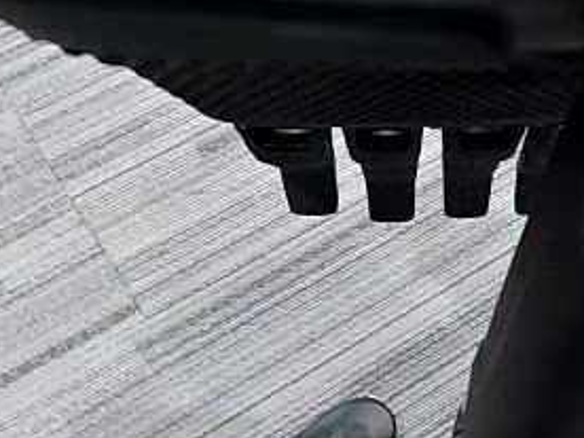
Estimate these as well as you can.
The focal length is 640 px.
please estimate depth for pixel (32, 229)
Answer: about 25.9 in
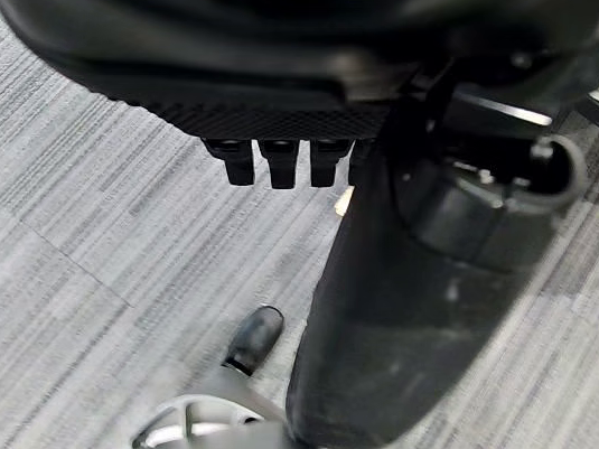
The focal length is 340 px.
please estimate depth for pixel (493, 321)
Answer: about 2.4 in
